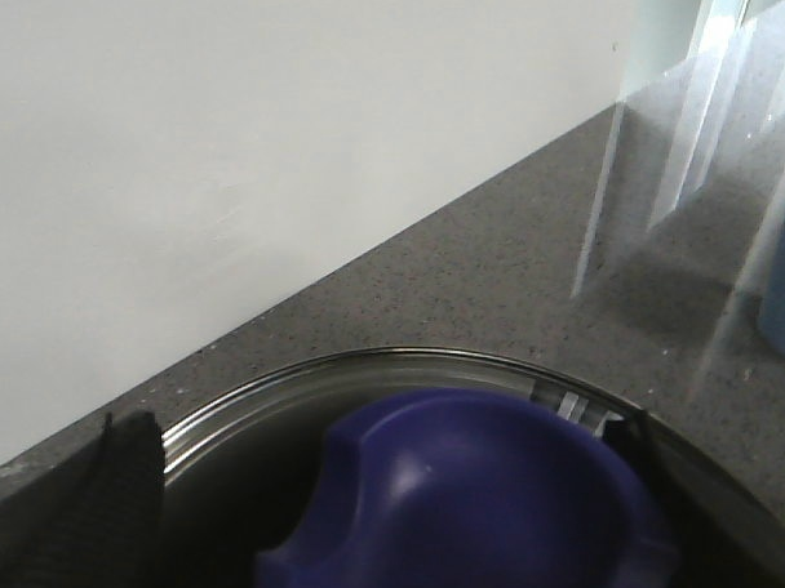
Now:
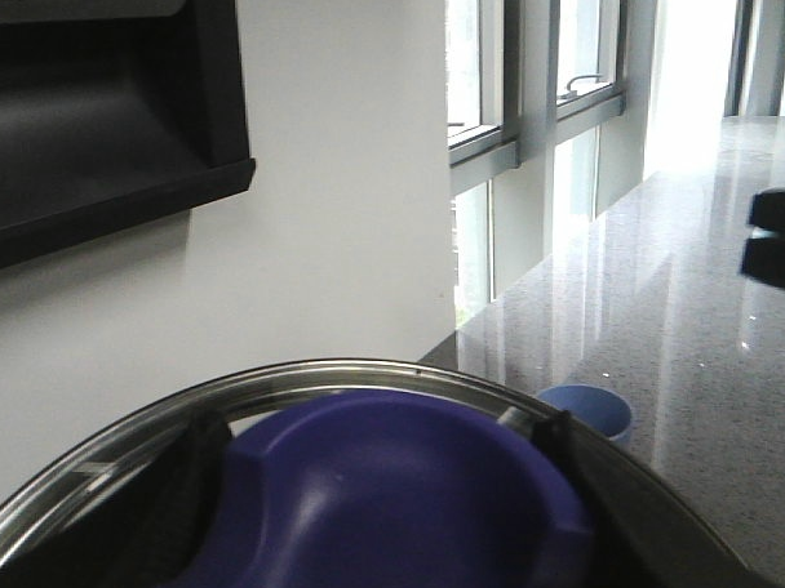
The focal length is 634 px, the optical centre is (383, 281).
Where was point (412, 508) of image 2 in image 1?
moved
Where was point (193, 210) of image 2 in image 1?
out of view
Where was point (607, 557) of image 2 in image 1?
on the gripper
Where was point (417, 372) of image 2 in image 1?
moved
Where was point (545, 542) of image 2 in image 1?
on the gripper
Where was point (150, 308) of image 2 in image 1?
out of view
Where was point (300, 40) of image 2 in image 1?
out of view
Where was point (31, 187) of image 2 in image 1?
out of view
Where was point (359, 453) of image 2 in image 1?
moved
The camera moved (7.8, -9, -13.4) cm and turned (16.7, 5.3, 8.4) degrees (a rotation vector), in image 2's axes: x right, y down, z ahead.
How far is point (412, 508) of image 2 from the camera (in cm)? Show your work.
In image 1: it moved, so can't triangulate
Estimated depth: about 9.6 cm
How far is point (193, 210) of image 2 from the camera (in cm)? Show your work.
In image 1: out of view, so can't triangulate
Estimated depth: about 49.9 cm
